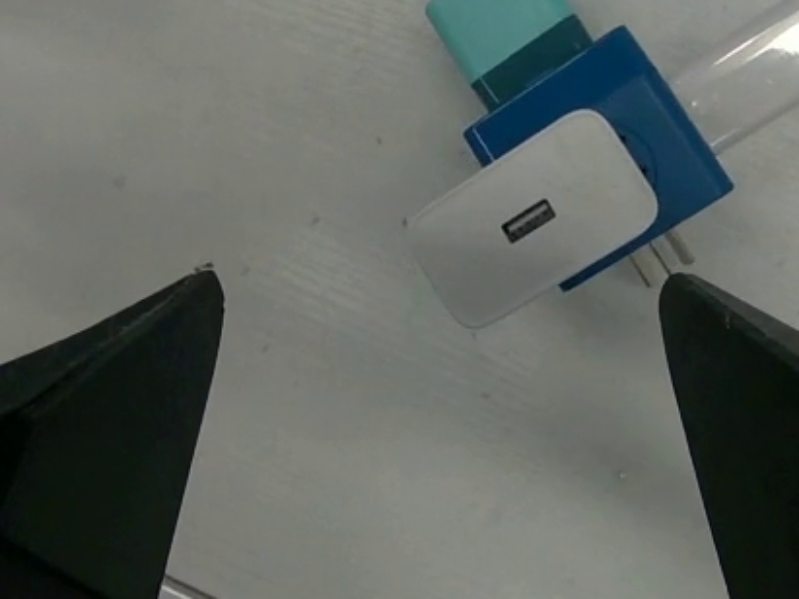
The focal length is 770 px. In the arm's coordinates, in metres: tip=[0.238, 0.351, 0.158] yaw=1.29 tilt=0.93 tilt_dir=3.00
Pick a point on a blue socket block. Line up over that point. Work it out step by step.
Blue socket block: at (611, 78)
Going straight down, the gripper lands at: (462, 285)
Offset right in the image ≈ 0.036 m
Offset up in the image ≈ 0.056 m
Image right, in the arm's axes = (cos(yaw), sin(yaw)) = (cos(1.29), sin(1.29)) = (0.277, 0.961)
Image up, in the arm's axes = (-sin(yaw), cos(yaw)) = (-0.961, 0.277)
Move = offset right * image right + offset up * image up = 0.036 * (0.277, 0.961) + 0.056 * (-0.961, 0.277) = (-0.044, 0.050) m
New position = tip + move = (0.238, 0.351) + (-0.044, 0.050) = (0.194, 0.401) m
Distance to move = sqrt((-0.044)^2 + 0.050^2) = 0.067 m
Lined up already (within 0.02 m)? 0.067 >= 0.02, so no
